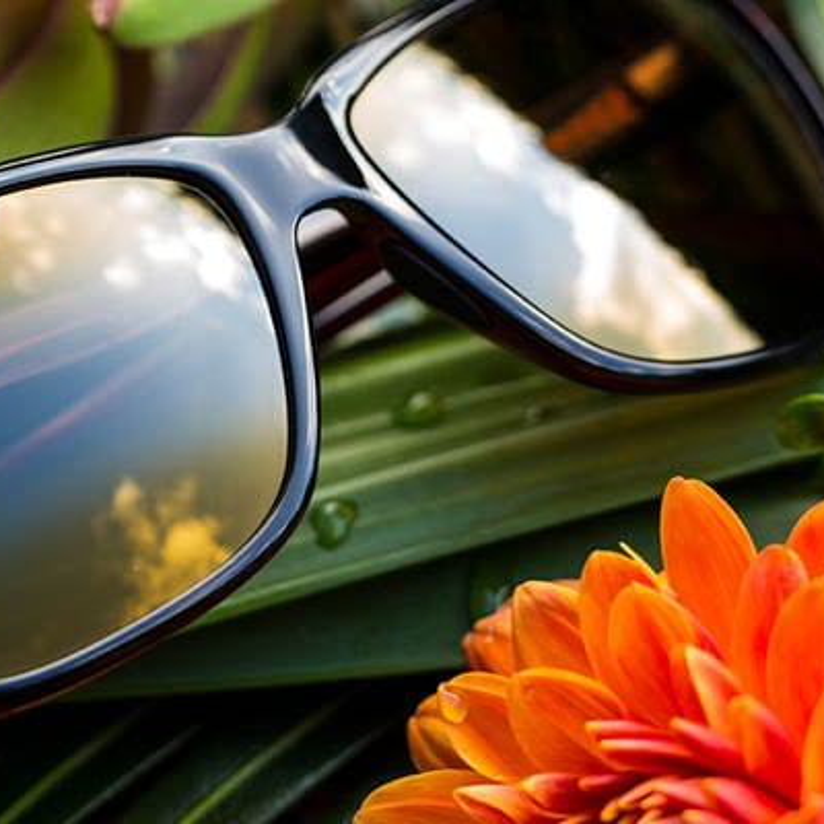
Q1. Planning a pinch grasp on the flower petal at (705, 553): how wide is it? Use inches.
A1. I'd estimate 0.3 in.

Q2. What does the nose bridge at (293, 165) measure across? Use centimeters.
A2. Close to 1.5 cm.

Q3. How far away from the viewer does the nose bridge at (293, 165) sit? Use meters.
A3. Around 0.202 m.

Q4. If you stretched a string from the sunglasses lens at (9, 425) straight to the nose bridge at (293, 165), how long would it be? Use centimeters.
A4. That's roughly 3.9 cm.

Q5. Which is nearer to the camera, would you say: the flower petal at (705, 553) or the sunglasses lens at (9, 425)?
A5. the flower petal

